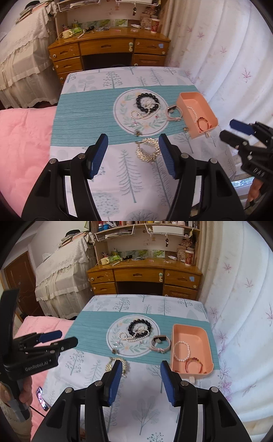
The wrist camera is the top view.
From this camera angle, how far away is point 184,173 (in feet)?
0.173

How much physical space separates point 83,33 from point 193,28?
96.7 centimetres

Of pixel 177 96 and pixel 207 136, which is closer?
pixel 207 136

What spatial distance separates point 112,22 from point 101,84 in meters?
1.134

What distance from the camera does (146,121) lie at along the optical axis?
342 millimetres

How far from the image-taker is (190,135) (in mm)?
319

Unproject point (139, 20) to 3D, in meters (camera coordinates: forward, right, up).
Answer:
(1.006, 0.069, 1.102)

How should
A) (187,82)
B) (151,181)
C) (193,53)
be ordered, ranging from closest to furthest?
1. (151,181)
2. (187,82)
3. (193,53)

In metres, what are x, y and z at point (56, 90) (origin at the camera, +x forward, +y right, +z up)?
(1.025, -0.942, 0.200)

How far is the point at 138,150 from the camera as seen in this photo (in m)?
0.279

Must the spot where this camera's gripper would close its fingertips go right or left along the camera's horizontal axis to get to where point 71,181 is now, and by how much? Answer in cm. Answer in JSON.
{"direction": "left", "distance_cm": 3.9}

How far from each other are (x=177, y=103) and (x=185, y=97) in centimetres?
5.3

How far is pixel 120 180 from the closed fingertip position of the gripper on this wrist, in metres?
0.187

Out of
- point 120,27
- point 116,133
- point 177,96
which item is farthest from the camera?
point 120,27

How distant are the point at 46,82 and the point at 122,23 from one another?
3.817 feet

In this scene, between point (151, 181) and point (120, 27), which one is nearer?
point (151, 181)

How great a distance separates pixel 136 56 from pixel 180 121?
793mm

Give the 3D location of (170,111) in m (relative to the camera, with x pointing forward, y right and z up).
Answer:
(0.361, 0.133, -0.014)

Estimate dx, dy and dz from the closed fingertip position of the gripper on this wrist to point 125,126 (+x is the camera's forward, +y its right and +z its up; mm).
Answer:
(193, -27, -27)

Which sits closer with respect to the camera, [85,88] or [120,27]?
[85,88]

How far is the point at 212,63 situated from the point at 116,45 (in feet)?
2.508

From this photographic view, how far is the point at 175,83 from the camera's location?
483mm

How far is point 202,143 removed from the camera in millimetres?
299

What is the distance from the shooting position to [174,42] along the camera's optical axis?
776 millimetres

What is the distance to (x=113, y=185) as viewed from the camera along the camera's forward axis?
213 millimetres

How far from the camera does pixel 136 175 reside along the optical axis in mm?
237

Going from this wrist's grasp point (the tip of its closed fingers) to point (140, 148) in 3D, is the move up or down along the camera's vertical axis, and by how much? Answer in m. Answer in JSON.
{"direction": "down", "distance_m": 0.086}
